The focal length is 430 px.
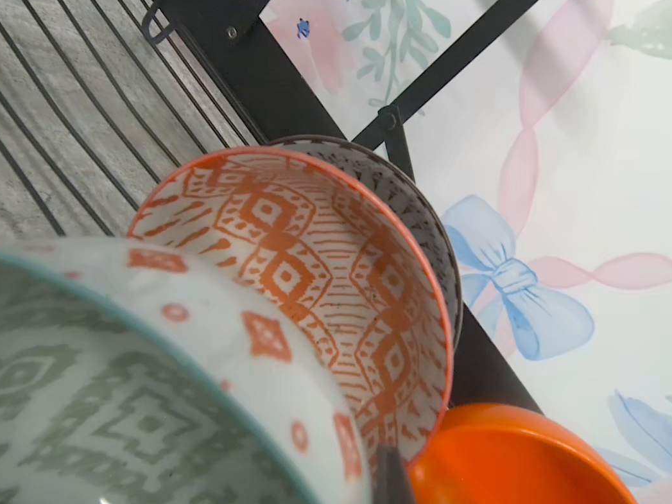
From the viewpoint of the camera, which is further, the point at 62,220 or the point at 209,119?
the point at 209,119

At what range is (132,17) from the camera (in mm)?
268

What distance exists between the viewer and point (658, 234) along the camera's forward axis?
0.28 metres

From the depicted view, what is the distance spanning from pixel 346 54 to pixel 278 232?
0.20m

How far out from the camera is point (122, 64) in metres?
0.25

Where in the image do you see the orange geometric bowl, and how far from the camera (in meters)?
(311, 268), 0.180 meters

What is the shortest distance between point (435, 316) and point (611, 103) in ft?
0.73

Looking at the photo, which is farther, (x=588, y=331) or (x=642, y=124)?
(x=588, y=331)

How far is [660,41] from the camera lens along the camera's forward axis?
0.798ft

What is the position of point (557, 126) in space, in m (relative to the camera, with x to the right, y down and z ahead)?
(0.153, -0.081, 0.283)

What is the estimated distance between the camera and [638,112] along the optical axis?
26.1 centimetres

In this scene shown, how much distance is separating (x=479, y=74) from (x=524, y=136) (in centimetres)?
5.2

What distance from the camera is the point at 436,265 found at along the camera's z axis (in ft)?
0.50

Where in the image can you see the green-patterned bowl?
[43, 427]

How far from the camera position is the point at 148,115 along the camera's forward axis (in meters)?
0.24

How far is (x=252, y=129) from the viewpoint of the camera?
0.27 metres

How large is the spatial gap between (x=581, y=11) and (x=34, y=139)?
30.6cm

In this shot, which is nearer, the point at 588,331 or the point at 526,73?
the point at 526,73

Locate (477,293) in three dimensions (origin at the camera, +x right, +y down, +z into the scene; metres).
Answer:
(0.117, 0.032, 0.352)
